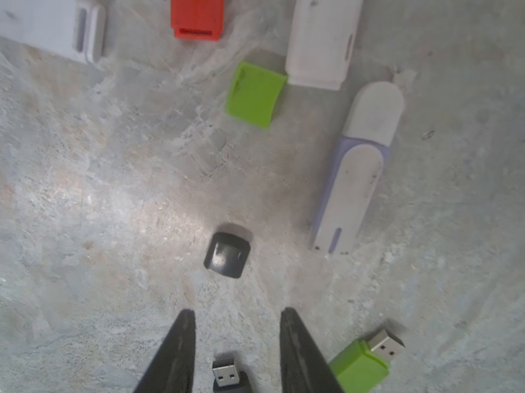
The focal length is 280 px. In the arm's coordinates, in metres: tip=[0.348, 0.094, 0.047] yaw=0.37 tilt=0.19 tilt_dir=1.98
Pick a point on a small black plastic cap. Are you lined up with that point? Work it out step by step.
Small black plastic cap: at (226, 255)
Going straight down, the gripper lands at: (240, 263)
Gap right in the picture ≈ -0.005 m
Gap up in the picture ≈ 0.004 m
Picture right, in the arm's axes = (cos(yaw), sin(yaw)) = (cos(0.37), sin(0.37)) = (0.932, 0.362)
Picture up, in the arm's axes = (-sin(yaw), cos(yaw)) = (-0.362, 0.932)
Move = gap right × picture right + gap up × picture up = -0.005 × (0.932, 0.362) + 0.004 × (-0.362, 0.932) = (-0.006, 0.002) m
Goal = tip + move = (0.348, 0.094) + (-0.006, 0.002) = (0.342, 0.096) m
Distance to move = √((-0.006)² + 0.002²) = 0.006 m
Lined up (within 0.02 m)? 0.006 < 0.02, so yes
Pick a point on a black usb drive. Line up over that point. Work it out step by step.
Black usb drive: at (230, 374)
Going straight down, the gripper lands at: (240, 263)
Gap right in the picture ≈ -0.004 m
Gap up in the picture ≈ -0.069 m
Picture right, in the arm's axes = (cos(yaw), sin(yaw)) = (cos(0.37), sin(0.37)) = (0.932, 0.362)
Picture up, in the arm's axes = (-sin(yaw), cos(yaw)) = (-0.362, 0.932)
Move = gap right × picture right + gap up × picture up = -0.004 × (0.932, 0.362) + (-0.069) × (-0.362, 0.932) = (0.021, -0.066) m
Goal = tip + move = (0.348, 0.094) + (0.021, -0.066) = (0.369, 0.028) m
Distance to move = √(0.021² + (-0.066)²) = 0.069 m
Lined up before the move (within 0.02 m)? 0.069 ≥ 0.02, so no
